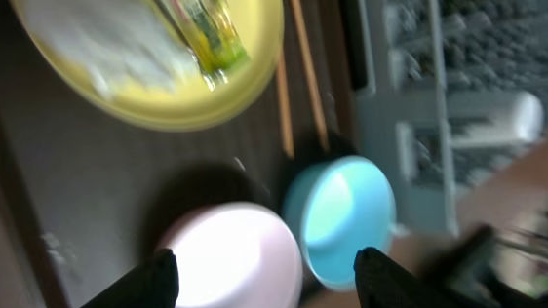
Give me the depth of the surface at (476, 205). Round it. 53 centimetres or so.
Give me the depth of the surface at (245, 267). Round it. 29 centimetres or so.
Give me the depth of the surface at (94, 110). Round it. 21 centimetres or so.
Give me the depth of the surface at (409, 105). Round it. 30 centimetres or so.
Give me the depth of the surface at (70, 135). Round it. 21 centimetres or so.
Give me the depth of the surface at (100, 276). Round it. 22 centimetres or so.
